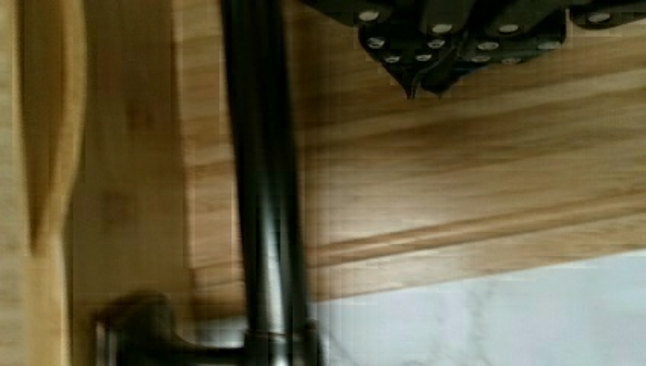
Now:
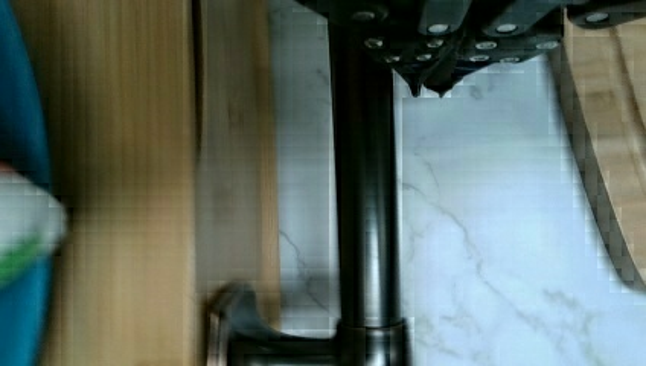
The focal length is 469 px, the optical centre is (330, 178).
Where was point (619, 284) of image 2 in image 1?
hidden
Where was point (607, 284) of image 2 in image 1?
hidden
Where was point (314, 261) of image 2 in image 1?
out of view
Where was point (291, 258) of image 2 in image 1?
out of view
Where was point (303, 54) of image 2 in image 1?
out of view
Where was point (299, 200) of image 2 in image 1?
out of view
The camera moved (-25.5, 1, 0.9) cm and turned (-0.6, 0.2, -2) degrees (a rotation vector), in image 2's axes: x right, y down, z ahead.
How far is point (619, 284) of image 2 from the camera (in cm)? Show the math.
Same point in image 1: hidden, so can't triangulate
Depth by eye ≈ 24.1 cm
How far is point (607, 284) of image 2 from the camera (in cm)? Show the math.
Same point in image 1: hidden, so can't triangulate
Depth by eye ≈ 24.1 cm
